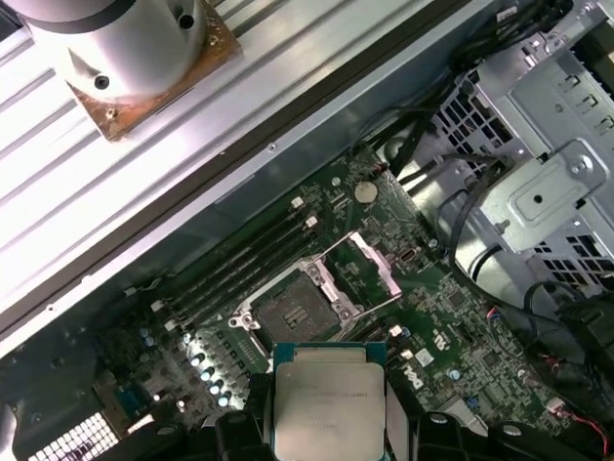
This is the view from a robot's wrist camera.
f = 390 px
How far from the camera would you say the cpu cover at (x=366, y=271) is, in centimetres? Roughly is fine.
approx. 34 cm
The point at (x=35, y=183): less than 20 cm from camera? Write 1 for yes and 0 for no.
0
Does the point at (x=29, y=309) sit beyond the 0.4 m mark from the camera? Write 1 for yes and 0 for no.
0
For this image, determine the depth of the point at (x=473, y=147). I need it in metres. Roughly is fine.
approx. 0.33 m
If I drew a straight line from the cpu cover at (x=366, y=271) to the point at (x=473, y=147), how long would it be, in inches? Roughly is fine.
approx. 5 in
